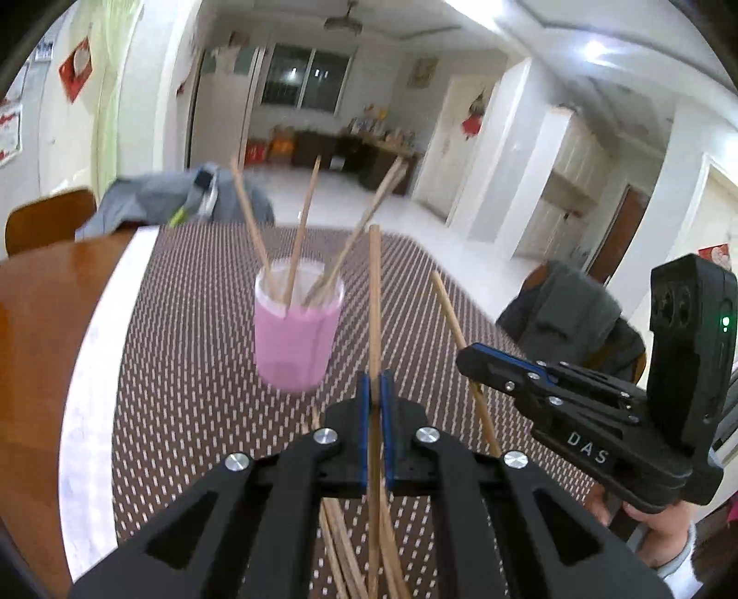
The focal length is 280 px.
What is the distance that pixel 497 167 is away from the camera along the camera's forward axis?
2.535 m

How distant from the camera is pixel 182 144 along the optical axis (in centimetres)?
205.7

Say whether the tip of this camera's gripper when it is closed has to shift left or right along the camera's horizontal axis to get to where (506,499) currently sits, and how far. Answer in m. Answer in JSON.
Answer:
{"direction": "right", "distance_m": 0.034}

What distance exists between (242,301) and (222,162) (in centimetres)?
333.2

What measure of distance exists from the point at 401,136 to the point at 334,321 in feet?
13.729

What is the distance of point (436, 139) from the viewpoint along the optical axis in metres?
3.230

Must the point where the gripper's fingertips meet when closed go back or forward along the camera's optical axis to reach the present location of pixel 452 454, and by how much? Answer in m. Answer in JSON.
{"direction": "back", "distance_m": 0.063}

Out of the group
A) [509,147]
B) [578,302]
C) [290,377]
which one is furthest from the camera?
[509,147]

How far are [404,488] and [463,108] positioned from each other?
404.0 cm

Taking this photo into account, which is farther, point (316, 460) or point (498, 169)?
point (498, 169)

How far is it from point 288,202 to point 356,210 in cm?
69.8

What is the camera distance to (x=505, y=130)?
226.0cm

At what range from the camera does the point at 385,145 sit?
3195 mm

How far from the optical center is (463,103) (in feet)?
9.410

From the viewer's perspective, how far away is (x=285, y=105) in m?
3.471

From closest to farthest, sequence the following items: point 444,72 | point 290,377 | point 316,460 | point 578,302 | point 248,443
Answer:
point 316,460 → point 248,443 → point 290,377 → point 578,302 → point 444,72

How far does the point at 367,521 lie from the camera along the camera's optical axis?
0.625 ft

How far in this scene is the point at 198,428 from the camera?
8.24 inches

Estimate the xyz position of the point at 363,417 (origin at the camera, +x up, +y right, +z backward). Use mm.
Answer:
(-36, -3, -87)

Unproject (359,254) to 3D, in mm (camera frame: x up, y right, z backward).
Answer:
(103, -23, -544)

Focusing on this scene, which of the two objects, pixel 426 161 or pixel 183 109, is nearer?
pixel 183 109

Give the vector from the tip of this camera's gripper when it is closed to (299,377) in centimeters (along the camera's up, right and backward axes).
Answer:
(-3.3, -6.9, -13.1)

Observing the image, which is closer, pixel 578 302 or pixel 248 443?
pixel 248 443

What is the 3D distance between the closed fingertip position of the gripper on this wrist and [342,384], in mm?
181

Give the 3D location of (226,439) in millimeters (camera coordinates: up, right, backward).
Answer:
(-119, -131, -213)

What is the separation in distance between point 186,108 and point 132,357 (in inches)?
116.96

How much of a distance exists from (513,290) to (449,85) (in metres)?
2.821
